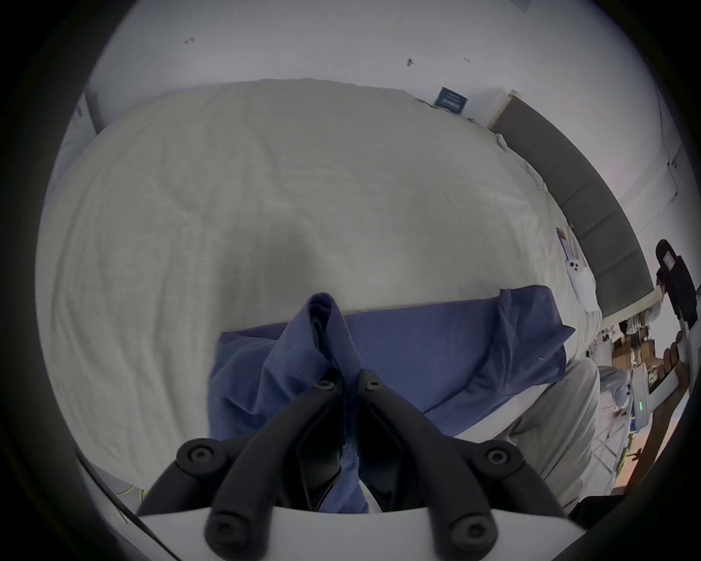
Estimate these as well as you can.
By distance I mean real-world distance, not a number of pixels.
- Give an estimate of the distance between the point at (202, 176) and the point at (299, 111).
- 29.4 centimetres
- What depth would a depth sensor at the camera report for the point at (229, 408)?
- 13.7 centimetres
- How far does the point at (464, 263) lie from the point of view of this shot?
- 28.6 centimetres
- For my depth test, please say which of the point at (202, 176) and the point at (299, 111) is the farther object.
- the point at (299, 111)
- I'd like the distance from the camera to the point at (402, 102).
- 58.3 centimetres
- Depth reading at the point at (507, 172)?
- 50.8 centimetres
